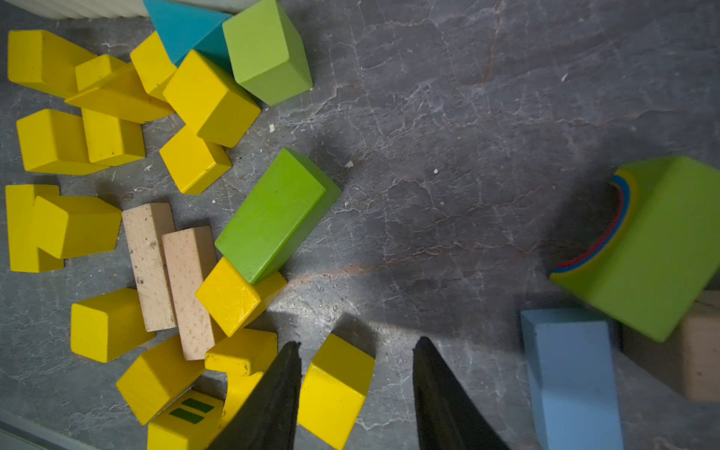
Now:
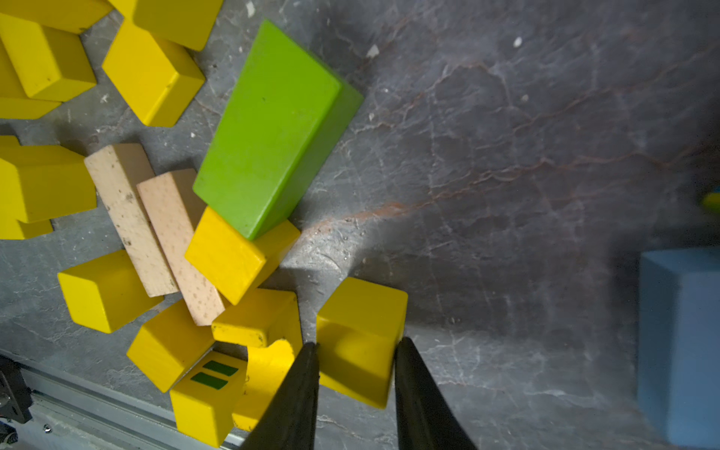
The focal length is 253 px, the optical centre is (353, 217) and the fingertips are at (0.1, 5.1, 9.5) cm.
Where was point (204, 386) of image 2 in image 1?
[182, 420]
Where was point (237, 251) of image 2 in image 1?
[239, 292]
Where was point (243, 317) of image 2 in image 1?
[233, 350]
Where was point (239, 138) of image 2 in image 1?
[255, 213]
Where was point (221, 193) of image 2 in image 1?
[236, 248]
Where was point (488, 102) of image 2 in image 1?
[420, 204]
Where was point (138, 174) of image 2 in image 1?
[164, 226]
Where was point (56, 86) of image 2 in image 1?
[115, 158]
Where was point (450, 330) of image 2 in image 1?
[399, 370]
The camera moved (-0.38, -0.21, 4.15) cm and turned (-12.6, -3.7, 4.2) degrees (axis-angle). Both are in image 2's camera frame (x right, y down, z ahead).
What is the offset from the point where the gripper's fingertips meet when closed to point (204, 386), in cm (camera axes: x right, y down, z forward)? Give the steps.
Same point in image 1: (182, 420)
Lens distortion: small
Without the rotation = (182, 420) rotated by (12.6, 3.7, -4.2) degrees = (236, 345)
Parallax in y = 345 - 386 = -41 px
Pixels from centre = 345 - 217 = 128 px
Depth = (focal length · move down - pixels from centre · move ahead) / parallax = (253 · (-0.21) - 128 · 4.15) / (-41) = (-53.13 - 531.2) / (-41) = -584.33 / (-41) = 14.3 cm
Right of the camera ≈ -8.5 cm
Down from the camera ≈ 9.0 cm
Offset = (right, down, depth) - fingertips = (-8.5, 9.0, 14.3) - (0.1, 5.1, 9.5) = (-8.6, 3.9, 4.8) cm
Between the fingers? no
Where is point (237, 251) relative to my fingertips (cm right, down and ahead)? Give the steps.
Same point in image 1: (239, 292)
Lens distortion: small
Without the rotation = (239, 292) rotated by (12.6, 3.7, -4.2) degrees = (266, 240)
Parallax in x = 266 - 237 = 29 px
Pixels from centre = 266 - 353 = -87 px
Depth = (focal length · move right - pixels from centre · move ahead) / parallax = (253 · (-0.38) - (-87) · 4.15) / 29 = (-96.14 - (-361.05)) / 29 = 264.91 / 29 = 9.1 cm
Right of the camera = (x - centre x) · depth / focal length = (237 - 353) · 9.1 / 253 = -4.2 cm
Down from the camera = (y - centre y) · depth / focal length = (251 - 217) · 9.1 / 253 = 1.2 cm
Offset = (right, down, depth) - fingertips = (-4.2, 1.2, 9.1) - (0.1, 5.1, 9.5) = (-4.3, -3.9, -0.4) cm
Between the fingers? no
